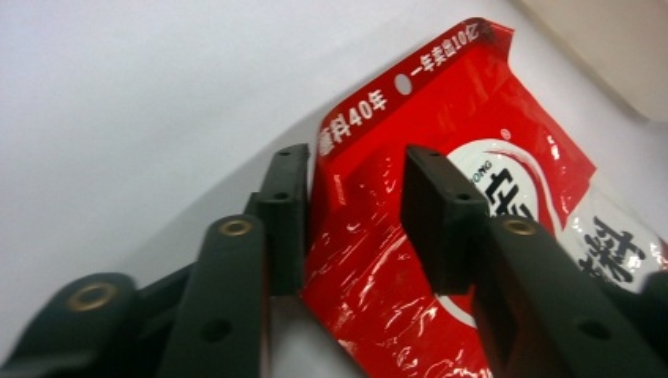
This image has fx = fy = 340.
Q: Which lies at the greater depth: the spot at (43, 315) or the red packet near (378, 260)? Answer in a sentence.
A: Given the spot at (43, 315) and the red packet near (378, 260), the farther one from the lens is the red packet near (378, 260).
Q: Q: distance between the red packet near (378, 260) and the spot at (142, 54), in inches? Answer in a sentence.
A: Between the red packet near (378, 260) and the spot at (142, 54), the distance is 4.2 inches.
Q: How far back from the lens is the spot at (18, 177), in inches? Answer in a sentence.
A: The spot at (18, 177) lies at roughly 3.6 inches from the camera.
